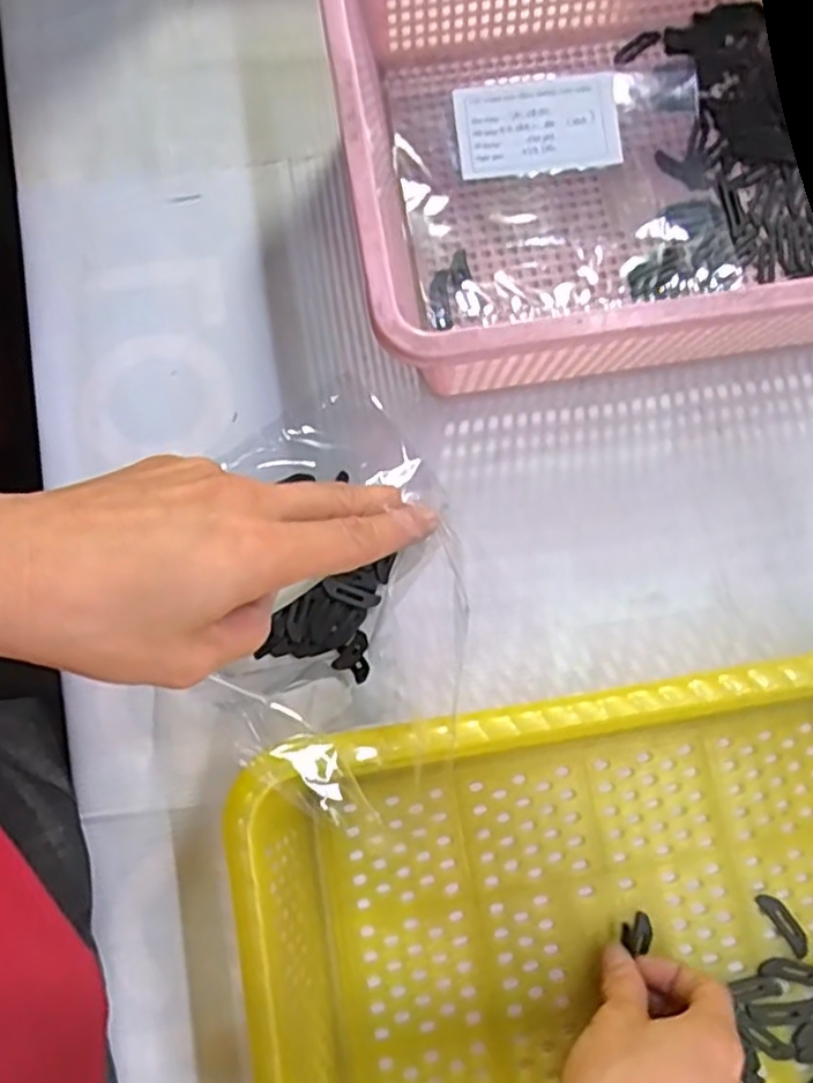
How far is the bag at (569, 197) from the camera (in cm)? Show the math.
Edges: (408, 230), (711, 184)
Real span ≈ 19.8 cm
Span in pixels = sqrt((711 - 408)^2 + (230 - 184)^2) = 306 px
Focal length ≈ 770 px
Distance from the camera = focal length * real span / span in pixels = 770 * 19.8 / 306 = 49.8 cm
